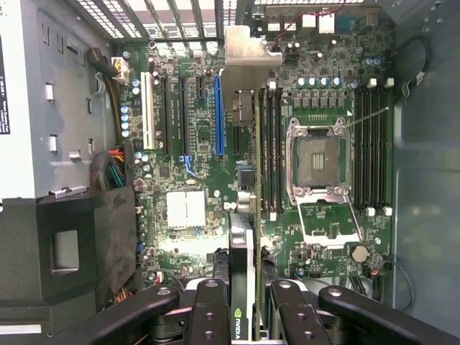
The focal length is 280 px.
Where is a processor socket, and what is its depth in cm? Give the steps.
Pixel: (317, 149)
Edges: (318, 126), (318, 200)
Apparent size = 200 - 126 = 74 px
Physical size ~ 8.7 cm
Depth = focal length * physical size / apparent size = 280 * 8.7 / 74 = 32.9 cm
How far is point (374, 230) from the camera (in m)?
0.344
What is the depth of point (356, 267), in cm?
34.7
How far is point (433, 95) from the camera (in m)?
0.274
